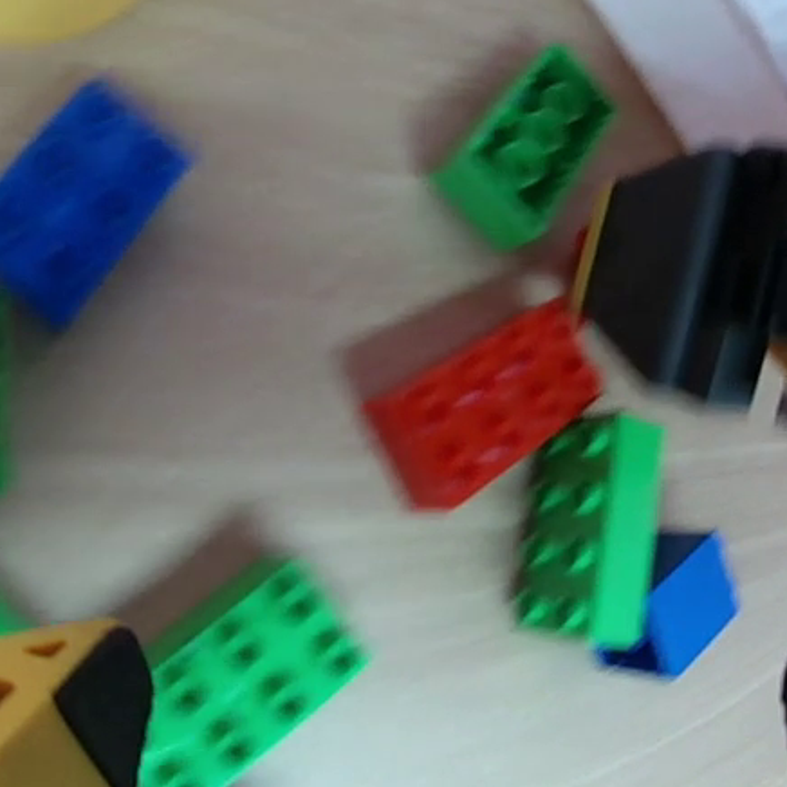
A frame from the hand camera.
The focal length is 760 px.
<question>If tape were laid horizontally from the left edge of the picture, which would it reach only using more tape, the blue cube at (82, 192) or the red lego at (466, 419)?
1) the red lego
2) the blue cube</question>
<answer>1)</answer>
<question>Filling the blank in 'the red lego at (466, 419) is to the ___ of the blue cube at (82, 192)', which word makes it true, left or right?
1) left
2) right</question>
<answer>2)</answer>
